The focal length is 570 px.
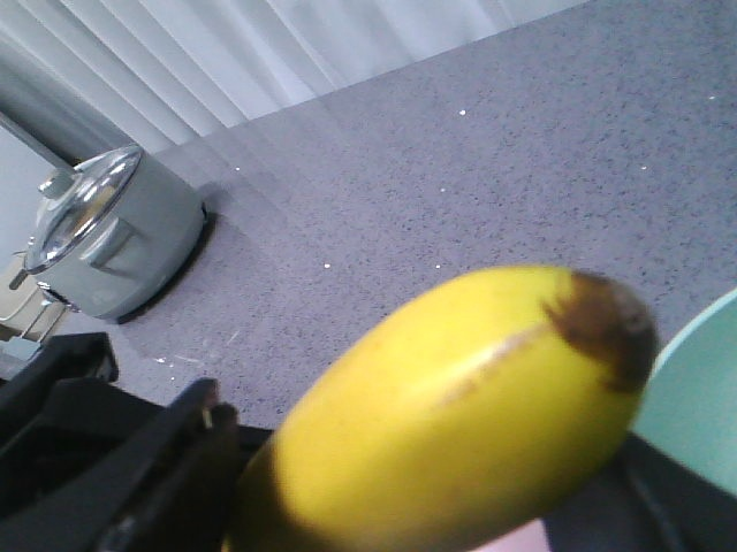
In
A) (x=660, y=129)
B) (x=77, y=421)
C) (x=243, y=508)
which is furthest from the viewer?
(x=660, y=129)

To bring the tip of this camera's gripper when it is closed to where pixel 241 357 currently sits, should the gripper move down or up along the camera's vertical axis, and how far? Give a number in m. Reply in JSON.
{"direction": "down", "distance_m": 0.067}

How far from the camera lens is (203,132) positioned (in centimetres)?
117.1

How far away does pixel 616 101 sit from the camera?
48.5 cm

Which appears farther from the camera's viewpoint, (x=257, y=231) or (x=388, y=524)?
(x=257, y=231)

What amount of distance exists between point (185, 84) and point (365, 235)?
641 mm

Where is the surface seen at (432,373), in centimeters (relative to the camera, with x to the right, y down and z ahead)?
(0.8, 1.4, 7.0)

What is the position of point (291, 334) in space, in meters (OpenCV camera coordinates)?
(-0.073, 0.071, 0.564)

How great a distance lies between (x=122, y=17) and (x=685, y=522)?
43.19 inches

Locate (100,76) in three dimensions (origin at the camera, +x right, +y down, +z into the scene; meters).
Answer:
(-0.532, -0.376, 1.152)

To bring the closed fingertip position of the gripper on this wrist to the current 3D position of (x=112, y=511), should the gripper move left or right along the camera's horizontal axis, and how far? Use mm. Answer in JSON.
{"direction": "left", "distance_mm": 34}

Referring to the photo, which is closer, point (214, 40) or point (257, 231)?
point (257, 231)

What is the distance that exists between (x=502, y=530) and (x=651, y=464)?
23 millimetres

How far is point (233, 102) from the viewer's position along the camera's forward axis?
104.0cm

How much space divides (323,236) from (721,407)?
1.523 ft

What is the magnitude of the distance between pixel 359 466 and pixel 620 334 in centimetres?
3.7

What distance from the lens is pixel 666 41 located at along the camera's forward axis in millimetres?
494

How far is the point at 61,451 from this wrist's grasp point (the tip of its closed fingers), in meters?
0.086

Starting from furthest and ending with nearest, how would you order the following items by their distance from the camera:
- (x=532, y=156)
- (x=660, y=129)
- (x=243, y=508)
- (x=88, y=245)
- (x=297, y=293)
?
1. (x=88, y=245)
2. (x=297, y=293)
3. (x=532, y=156)
4. (x=660, y=129)
5. (x=243, y=508)

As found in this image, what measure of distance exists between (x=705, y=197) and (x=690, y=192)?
11 millimetres

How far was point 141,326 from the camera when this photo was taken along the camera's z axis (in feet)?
2.626

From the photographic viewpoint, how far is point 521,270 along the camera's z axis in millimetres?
77

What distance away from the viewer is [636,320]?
0.068 m

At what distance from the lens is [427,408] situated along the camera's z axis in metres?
0.069

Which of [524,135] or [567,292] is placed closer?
[567,292]

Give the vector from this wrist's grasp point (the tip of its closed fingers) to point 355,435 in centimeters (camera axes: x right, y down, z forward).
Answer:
(-0.4, -0.9, -4.0)

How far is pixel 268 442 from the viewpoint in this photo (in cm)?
10.1
